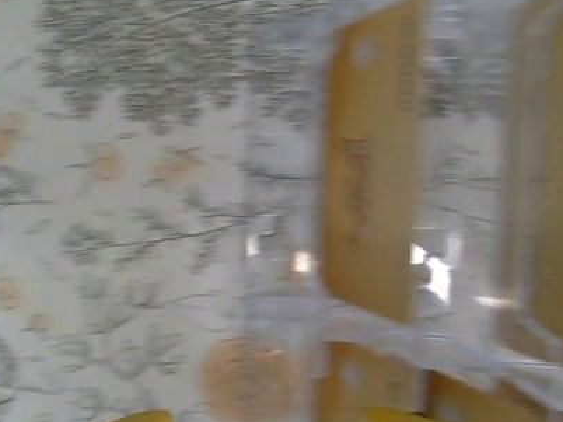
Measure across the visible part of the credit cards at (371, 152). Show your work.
Physical size: about 8.3 cm
Edge pixels: (363, 307), (379, 10)
Size in the image = sqrt((379 - 363)^2 + (307 - 10)^2) = 297 px
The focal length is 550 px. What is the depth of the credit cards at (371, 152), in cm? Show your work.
Distance = focal length * physical size / size in the image = 550 * 8.3 / 297 = 15.4 cm
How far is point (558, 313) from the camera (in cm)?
12.4
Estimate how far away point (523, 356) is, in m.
0.132
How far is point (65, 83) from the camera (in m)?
0.219
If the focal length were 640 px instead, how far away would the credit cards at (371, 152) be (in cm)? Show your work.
Distance = focal length * physical size / size in the image = 640 * 8.3 / 297 = 17.9 cm
